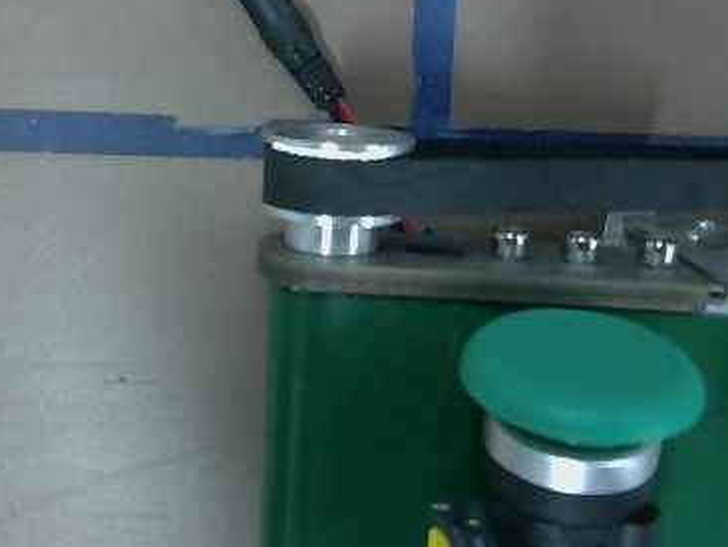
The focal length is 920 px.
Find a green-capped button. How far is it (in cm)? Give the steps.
Location: (575, 376)
Edges: (463, 349), (703, 409)
Span in the image = sqrt((703 - 463)^2 + (409 - 349)^2) = 247 px
Real span: about 4.1 cm
Depth = focal length * real span / span in the image = 920 * 4.1 / 247 = 15.3 cm
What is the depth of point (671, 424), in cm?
15.1
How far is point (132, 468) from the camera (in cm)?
25.2
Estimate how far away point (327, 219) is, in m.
0.16
